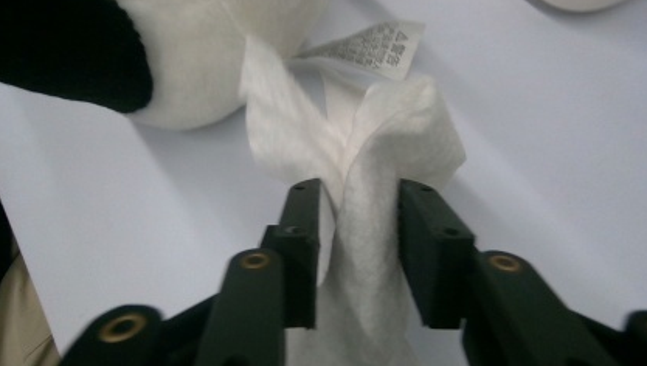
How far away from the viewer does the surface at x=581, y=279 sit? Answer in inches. 5.7in
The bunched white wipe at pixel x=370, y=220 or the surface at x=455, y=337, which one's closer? the bunched white wipe at pixel x=370, y=220
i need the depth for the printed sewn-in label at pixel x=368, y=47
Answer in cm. 18.8cm
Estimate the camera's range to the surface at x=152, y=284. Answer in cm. 15.6cm
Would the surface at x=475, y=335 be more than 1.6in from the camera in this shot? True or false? true
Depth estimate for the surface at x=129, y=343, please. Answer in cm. 5.2cm
